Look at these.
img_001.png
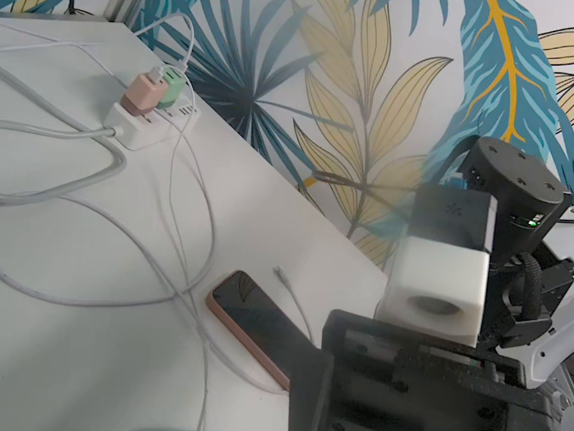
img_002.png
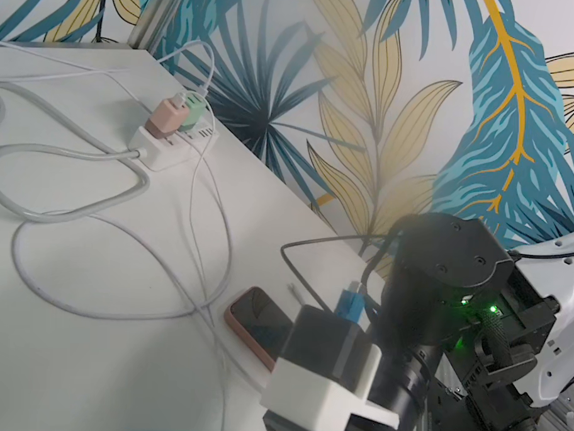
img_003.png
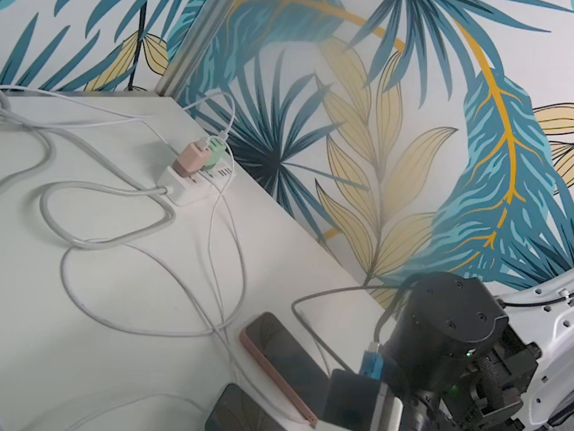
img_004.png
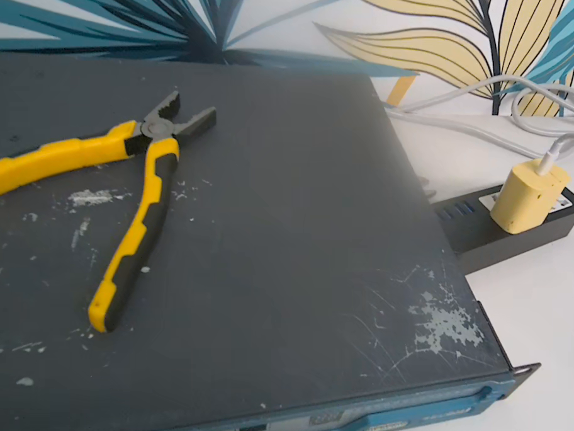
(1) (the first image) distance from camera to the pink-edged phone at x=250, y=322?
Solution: 0.47m
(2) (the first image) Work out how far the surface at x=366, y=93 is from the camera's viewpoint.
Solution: 0.75m
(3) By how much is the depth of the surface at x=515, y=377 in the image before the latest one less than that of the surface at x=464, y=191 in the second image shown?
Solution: 0.44m
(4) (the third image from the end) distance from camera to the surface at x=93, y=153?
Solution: 0.53m
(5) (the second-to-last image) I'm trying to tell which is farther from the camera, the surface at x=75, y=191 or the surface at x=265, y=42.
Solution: The surface at x=265, y=42
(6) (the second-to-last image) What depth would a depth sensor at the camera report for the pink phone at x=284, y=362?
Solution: 0.54m
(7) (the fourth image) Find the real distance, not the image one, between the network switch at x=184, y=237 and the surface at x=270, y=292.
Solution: 0.06m
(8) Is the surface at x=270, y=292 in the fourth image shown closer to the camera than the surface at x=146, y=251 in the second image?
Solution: Yes
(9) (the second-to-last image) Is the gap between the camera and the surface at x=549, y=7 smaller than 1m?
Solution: Yes
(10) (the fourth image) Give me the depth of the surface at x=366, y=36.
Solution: 0.44m
